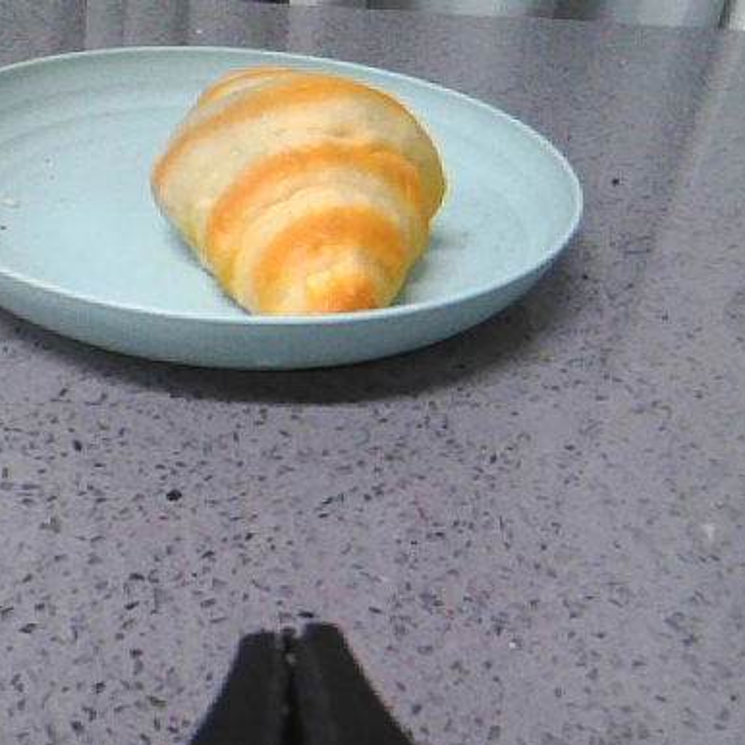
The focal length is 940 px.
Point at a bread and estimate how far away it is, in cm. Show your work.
Pixel: (298, 178)
Edge pixels: (237, 299), (358, 84)
Apparent size = √((358 − 237)² + (299 − 84)²) = 247 px
Real size ≈ 7.0 cm
Depth = focal length × real size ÷ apparent size = 940 × 7.0 ÷ 247 = 26.6 cm
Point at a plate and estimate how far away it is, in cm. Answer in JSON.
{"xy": [18, 168], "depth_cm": 31.8}
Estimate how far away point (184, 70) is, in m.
0.365
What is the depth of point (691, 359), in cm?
26.8
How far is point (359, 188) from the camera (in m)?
0.248
